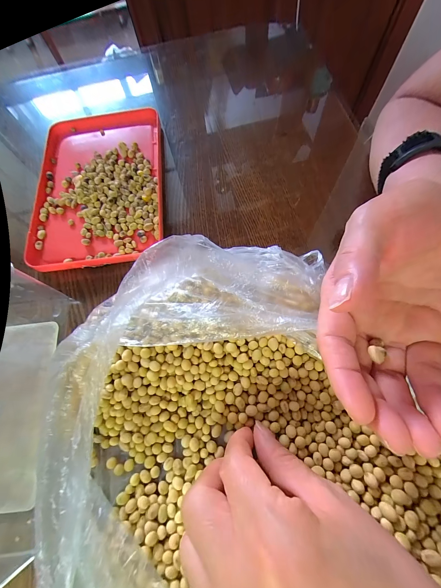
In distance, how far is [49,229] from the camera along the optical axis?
0.26m

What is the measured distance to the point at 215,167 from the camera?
28.1 centimetres

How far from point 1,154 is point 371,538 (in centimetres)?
147.2

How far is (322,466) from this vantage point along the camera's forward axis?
6.49 inches

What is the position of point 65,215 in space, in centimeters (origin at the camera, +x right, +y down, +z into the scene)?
(-16.6, -8.4, 26.3)

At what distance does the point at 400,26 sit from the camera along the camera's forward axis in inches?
34.01

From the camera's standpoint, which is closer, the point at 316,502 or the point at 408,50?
the point at 316,502

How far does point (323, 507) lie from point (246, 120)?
1528 mm

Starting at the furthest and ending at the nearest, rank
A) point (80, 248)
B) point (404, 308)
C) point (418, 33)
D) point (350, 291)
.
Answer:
point (418, 33), point (80, 248), point (404, 308), point (350, 291)

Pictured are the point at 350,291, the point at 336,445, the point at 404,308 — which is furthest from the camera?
the point at 336,445

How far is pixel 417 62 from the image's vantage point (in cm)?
98.2

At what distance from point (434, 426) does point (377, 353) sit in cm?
3.9

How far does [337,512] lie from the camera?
0.12 meters

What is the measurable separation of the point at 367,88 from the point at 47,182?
4.375ft

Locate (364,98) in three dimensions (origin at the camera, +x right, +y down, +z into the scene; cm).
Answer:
(62.6, -85.2, 106.9)

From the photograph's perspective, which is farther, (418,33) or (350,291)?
(418,33)

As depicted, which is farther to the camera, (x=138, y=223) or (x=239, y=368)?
(x=138, y=223)

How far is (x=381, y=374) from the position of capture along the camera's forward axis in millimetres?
139

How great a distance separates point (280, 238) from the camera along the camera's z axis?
0.813ft

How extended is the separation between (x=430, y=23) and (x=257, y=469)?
4.880 ft

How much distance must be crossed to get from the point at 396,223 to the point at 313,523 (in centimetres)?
14.4

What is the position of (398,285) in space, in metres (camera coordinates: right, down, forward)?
(0.108, -0.005, 0.148)

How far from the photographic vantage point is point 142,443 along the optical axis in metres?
0.18
